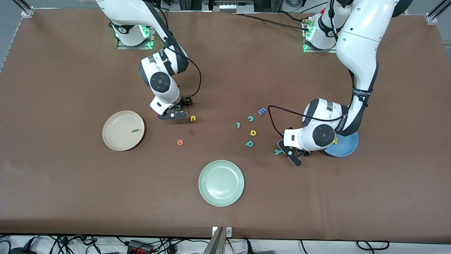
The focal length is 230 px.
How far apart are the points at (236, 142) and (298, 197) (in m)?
0.368
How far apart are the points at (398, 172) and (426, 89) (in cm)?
48.8
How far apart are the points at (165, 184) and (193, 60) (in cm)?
66.1
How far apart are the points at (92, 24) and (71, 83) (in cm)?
38.4
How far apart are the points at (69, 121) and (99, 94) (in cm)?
19.2
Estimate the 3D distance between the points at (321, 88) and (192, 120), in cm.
68.0
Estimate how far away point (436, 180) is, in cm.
103.1
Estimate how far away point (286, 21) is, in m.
1.324
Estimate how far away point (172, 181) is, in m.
1.033
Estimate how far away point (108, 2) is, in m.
0.648
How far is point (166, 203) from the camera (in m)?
1.003
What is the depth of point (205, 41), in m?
1.264
